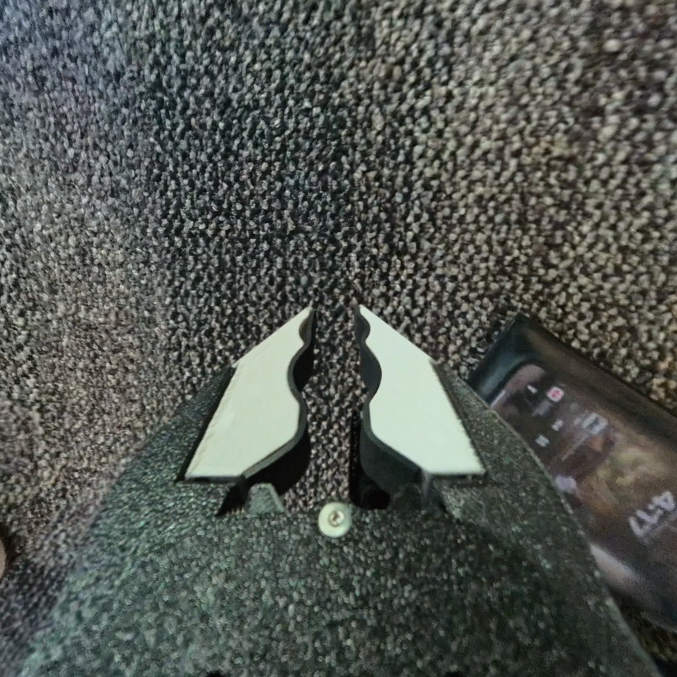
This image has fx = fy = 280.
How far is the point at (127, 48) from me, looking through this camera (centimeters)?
15 centimeters.
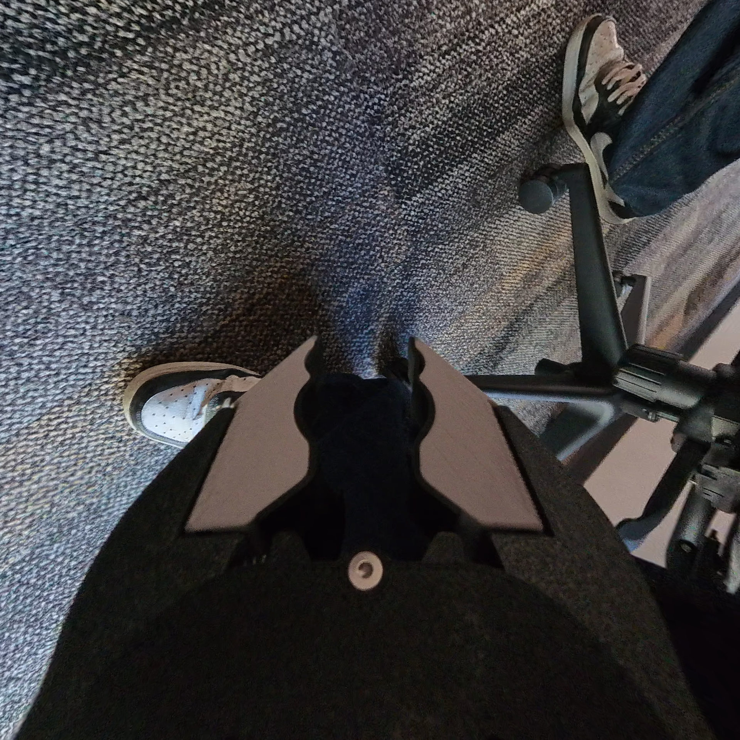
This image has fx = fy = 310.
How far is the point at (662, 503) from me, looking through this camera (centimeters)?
38 centimeters.
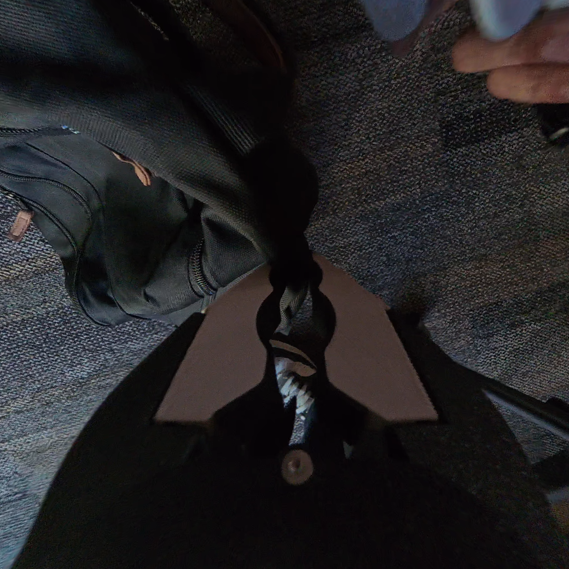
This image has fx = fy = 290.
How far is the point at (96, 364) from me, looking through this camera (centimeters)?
59 centimeters.
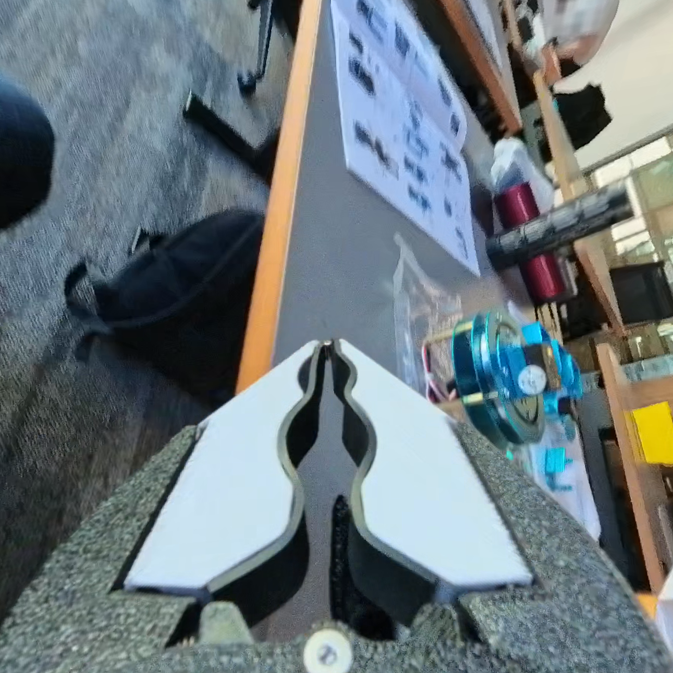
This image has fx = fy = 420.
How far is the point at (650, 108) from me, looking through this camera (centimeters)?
505 centimeters.
